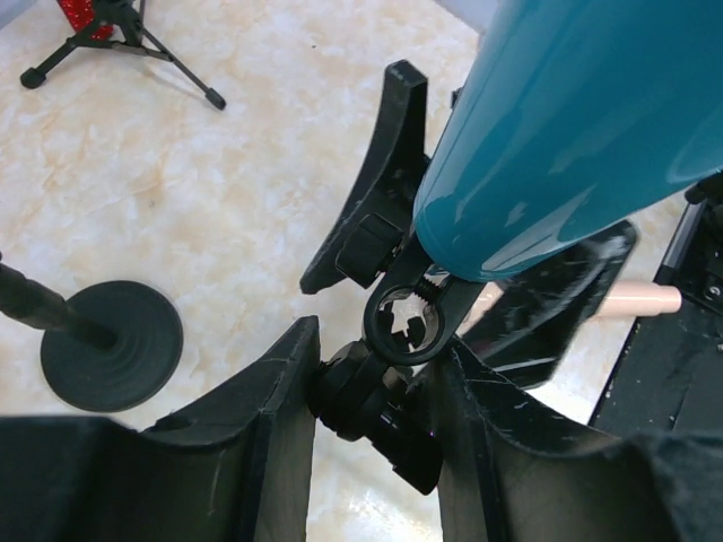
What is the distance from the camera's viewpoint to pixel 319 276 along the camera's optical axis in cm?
26.7

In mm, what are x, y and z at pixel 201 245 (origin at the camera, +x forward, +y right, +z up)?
(451, -147, 23)

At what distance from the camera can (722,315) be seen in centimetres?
45.3

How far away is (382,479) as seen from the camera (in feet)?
1.29

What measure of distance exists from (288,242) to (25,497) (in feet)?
1.42

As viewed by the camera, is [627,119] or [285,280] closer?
[627,119]

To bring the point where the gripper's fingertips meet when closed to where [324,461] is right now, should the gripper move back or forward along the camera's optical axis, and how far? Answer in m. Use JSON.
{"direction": "forward", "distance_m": 0.246}

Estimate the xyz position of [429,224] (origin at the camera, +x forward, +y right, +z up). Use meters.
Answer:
(0.109, 0.015, 0.010)

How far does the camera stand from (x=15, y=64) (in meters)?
0.51

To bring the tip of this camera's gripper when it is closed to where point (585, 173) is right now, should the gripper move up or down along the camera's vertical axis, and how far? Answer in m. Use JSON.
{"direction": "up", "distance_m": 0.034}

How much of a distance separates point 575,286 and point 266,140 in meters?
0.40

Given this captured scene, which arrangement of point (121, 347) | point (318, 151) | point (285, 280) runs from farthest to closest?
1. point (318, 151)
2. point (285, 280)
3. point (121, 347)

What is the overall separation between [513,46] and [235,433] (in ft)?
0.22

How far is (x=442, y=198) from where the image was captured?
10.1 centimetres

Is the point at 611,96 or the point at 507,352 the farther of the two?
the point at 507,352

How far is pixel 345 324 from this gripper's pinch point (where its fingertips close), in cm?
28.8

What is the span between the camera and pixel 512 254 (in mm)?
104

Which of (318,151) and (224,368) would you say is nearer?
(224,368)

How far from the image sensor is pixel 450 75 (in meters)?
0.54

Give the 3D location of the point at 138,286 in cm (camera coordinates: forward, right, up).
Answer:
(42.2, -19.1, -1.3)

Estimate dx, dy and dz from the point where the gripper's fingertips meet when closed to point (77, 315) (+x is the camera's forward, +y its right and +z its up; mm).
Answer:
(189, -199, -11)

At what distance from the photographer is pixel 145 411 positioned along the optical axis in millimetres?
399

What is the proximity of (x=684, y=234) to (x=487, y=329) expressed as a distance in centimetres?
41.8

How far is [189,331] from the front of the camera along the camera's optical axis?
423 mm

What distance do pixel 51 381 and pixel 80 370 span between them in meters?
0.02

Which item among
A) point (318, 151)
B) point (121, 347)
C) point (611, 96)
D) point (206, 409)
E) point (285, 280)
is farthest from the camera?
point (318, 151)

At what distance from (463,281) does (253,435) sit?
70 mm
